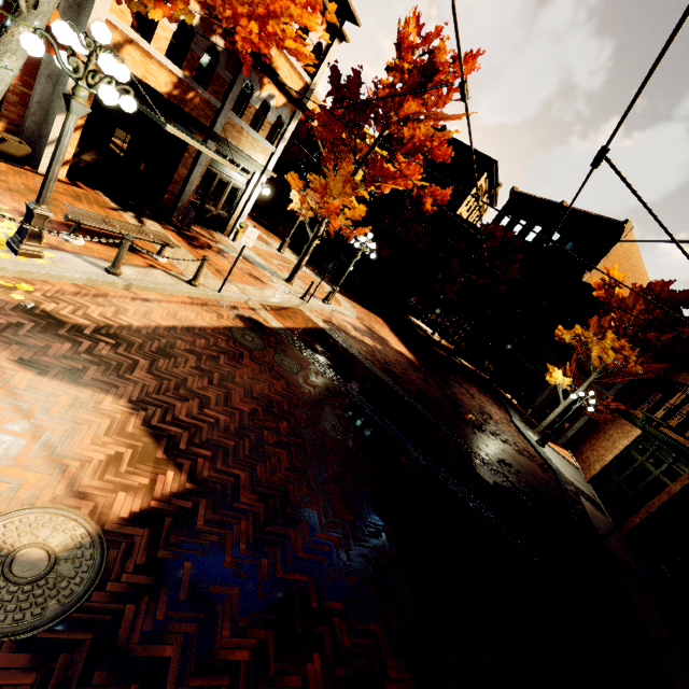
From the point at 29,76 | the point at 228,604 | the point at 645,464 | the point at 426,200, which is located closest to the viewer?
the point at 228,604

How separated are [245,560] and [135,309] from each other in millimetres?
5086

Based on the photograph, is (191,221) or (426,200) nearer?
(191,221)

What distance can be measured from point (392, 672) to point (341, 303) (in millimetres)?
16152

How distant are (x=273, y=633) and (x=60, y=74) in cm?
1246

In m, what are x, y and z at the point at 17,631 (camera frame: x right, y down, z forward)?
(-2.30, 2.02, 2.42)

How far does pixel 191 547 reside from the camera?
11.8 ft

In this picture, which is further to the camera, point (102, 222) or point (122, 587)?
point (102, 222)

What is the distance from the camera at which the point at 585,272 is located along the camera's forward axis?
24984 millimetres

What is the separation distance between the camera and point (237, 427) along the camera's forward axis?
5.55 m

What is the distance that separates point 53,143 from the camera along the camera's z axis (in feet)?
29.2

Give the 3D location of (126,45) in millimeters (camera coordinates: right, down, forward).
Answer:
(-5616, -7696, 8875)

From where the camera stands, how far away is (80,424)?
13.1ft

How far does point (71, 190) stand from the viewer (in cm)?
938

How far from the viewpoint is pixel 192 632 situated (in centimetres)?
301

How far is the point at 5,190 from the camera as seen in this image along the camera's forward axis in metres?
7.27

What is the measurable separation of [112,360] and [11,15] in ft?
16.1

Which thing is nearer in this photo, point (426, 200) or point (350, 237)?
point (350, 237)

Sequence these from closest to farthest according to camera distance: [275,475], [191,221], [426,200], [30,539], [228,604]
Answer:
[30,539] < [228,604] < [275,475] < [191,221] < [426,200]

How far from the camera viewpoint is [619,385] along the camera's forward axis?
20.4 metres

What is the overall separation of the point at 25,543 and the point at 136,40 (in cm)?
1158

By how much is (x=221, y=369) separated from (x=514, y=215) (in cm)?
3227

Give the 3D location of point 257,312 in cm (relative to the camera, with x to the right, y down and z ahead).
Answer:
(-258, -95, 1027)
